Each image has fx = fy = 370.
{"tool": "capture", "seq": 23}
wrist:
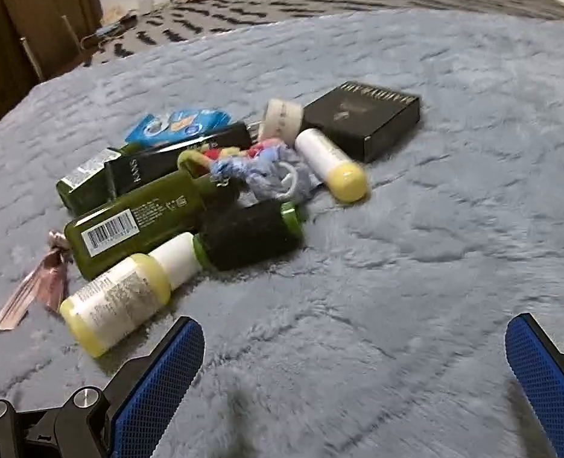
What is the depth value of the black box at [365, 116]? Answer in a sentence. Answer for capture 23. Seen from the camera, the black box at [365, 116] lies at a depth of 24.0 centimetres.
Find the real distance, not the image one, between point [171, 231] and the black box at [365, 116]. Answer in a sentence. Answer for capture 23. distance from point [171, 231] to the black box at [365, 116] is roughly 14.7 centimetres
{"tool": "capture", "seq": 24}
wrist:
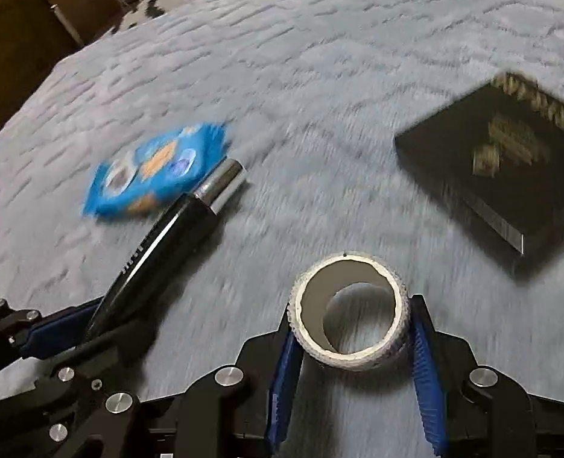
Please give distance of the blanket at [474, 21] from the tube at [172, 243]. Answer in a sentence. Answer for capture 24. The segment joining the blanket at [474, 21] and the tube at [172, 243] has a length of 25.0 centimetres.
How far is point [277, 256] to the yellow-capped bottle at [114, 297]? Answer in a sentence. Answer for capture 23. In the real scene, point [277, 256] and the yellow-capped bottle at [114, 297] are separated by 8.3 centimetres, point to point.
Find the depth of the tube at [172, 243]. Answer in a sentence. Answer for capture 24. Relative to the camera, the tube at [172, 243] sits at a depth of 16.3 centimetres.
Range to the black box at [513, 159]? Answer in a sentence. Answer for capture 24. Measured from the camera, the black box at [513, 159] is 10.9 centimetres away.
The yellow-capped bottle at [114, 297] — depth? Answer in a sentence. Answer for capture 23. The camera is separated from the yellow-capped bottle at [114, 297] by 16.0 centimetres.
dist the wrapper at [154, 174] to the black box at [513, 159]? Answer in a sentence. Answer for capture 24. The 3D distance between the wrapper at [154, 174] and the black box at [513, 159] comes to 17.9 centimetres.
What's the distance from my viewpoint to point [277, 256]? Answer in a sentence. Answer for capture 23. Relative to the camera, point [277, 256] sits at a depth of 18.4 centimetres.
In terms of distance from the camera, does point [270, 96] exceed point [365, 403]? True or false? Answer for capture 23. true
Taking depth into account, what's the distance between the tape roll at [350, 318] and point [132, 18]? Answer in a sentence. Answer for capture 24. The tape roll at [350, 318] and point [132, 18] sit about 90.4 centimetres from each other.
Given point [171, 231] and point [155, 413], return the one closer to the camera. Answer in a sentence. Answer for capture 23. Looking at point [171, 231] and point [155, 413], the camera sits closer to point [155, 413].
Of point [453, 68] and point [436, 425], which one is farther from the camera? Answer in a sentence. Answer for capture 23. Out of point [436, 425] and point [453, 68], the one further from the camera is point [453, 68].
